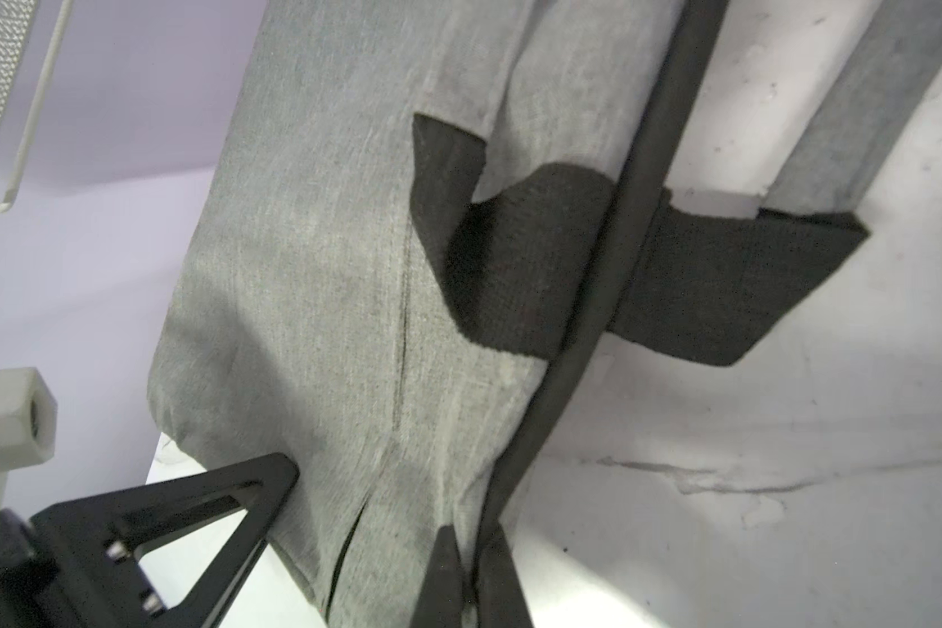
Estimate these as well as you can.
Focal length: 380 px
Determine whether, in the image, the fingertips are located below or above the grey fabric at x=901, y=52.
The fingertips appear below the grey fabric at x=901, y=52 in the image.
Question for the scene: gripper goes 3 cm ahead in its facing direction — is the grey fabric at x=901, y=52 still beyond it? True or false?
true
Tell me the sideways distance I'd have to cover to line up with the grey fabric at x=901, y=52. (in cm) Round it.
Centering the tool tip on the grey fabric at x=901, y=52 calls for a sideways translation of 10 cm to the right.
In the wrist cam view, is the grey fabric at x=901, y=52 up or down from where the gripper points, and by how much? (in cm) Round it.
According to the wrist camera, the grey fabric at x=901, y=52 sits relative to the claw's center line at 10 cm up.
